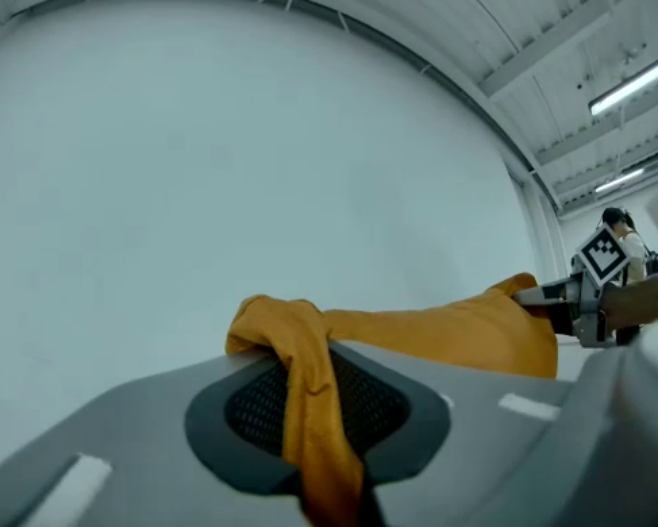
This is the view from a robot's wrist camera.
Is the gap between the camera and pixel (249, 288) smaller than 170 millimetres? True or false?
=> False.
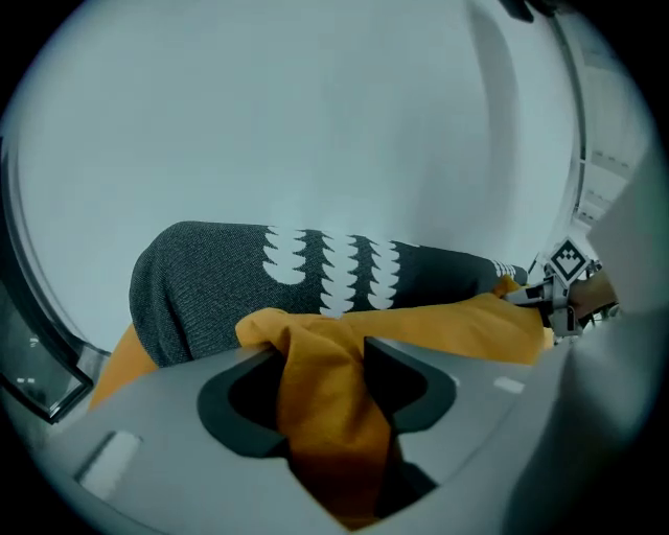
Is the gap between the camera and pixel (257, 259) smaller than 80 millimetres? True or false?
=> False.
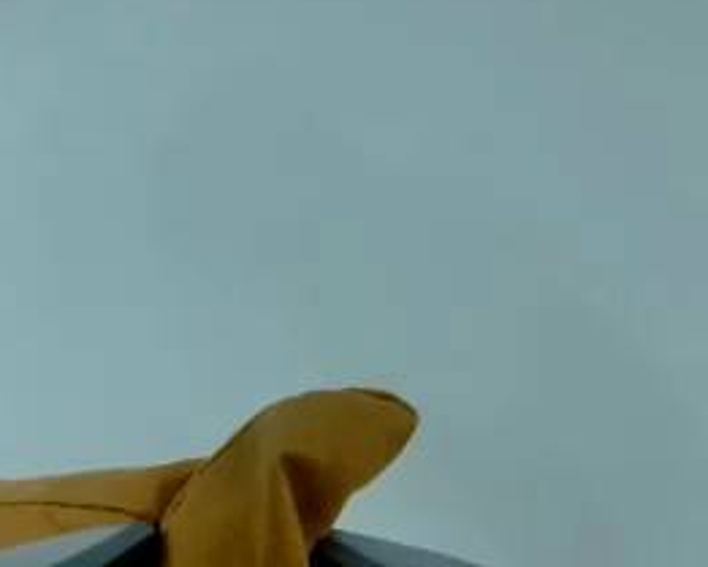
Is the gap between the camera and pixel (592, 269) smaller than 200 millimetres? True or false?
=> False.
